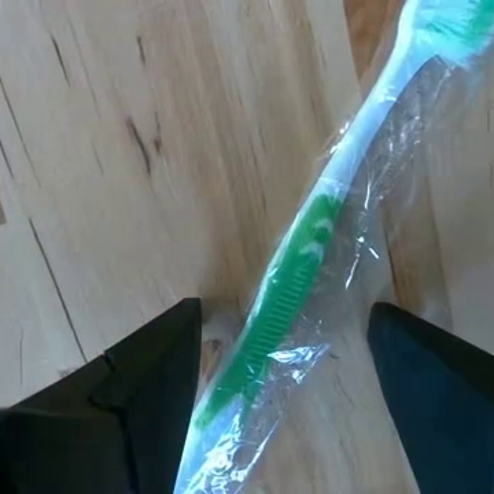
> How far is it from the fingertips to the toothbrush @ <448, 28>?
72 mm away.
